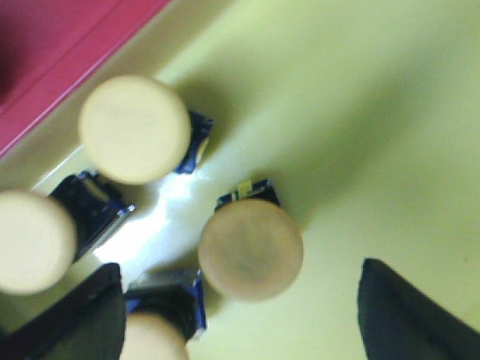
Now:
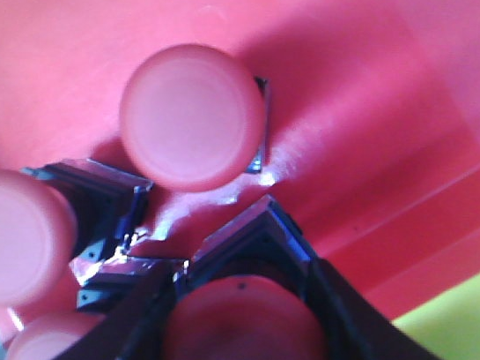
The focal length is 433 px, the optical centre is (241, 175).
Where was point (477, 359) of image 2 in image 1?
[238, 98]
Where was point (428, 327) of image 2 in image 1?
[195, 79]
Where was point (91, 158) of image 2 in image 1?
out of view
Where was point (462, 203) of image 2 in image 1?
out of view
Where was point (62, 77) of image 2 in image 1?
out of view
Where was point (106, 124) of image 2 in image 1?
out of view
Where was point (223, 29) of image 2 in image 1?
out of view
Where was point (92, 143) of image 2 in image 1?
out of view
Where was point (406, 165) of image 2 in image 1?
out of view
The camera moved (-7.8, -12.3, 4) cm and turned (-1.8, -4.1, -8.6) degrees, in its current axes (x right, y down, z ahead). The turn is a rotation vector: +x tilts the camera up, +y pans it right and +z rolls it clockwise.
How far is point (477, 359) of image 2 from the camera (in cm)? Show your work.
Match in image 1: (238, 98)
Lens distortion: small
With the camera's turn undone = (238, 98) rotated by (1.8, 4.1, 8.6) degrees = (282, 86)
Parallax in y = 86 - 359 = -273 px
Pixels from centre = 86 - 175 = -89 px
Depth = (focal length · move down - pixels from centre · move ahead) / parallax = (433 · (-12.3) - (-89) · 4) / (-273) = (-5325.9 - (-356)) / (-273) = -4969.9 / (-273) = 18.2 cm
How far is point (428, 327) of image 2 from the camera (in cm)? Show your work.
Match in image 1: (195, 79)
Lens distortion: small
With the camera's turn undone = (195, 79) rotated by (1.8, 4.1, 8.6) degrees = (242, 62)
Parallax in y = 62 - 327 = -265 px
Pixels from centre = 62 - 175 = -113 px
Depth = (focal length · move down - pixels from centre · move ahead) / parallax = (433 · (-12.3) - (-113) · 4) / (-265) = (-5325.9 - (-452)) / (-265) = -4873.9 / (-265) = 18.4 cm
